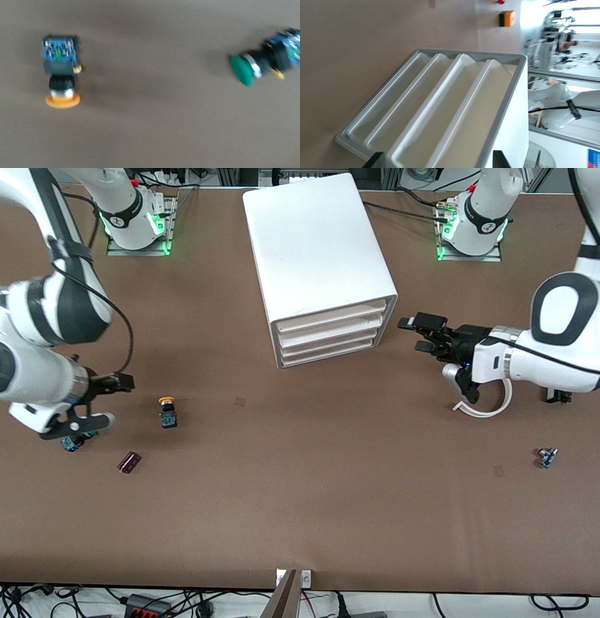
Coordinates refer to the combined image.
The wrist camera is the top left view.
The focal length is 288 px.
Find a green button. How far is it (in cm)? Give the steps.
Location: (267, 58)
Edge pixels: (265, 41), (281, 78)
Span in pixels = sqrt((281 - 265)^2 + (78 - 41)^2) = 40 px
Actual span ≈ 4.5 cm
Depth = focal length * actual span / span in pixels = 288 * 4.5 / 40 = 32.4 cm
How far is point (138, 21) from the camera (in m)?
0.320
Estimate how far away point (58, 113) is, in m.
0.362
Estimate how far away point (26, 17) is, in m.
0.319
